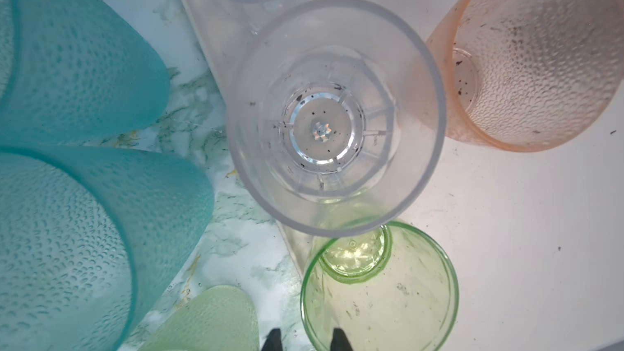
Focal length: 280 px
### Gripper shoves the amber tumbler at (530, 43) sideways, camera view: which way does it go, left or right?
Right.

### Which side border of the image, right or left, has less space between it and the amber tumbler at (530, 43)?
Right.

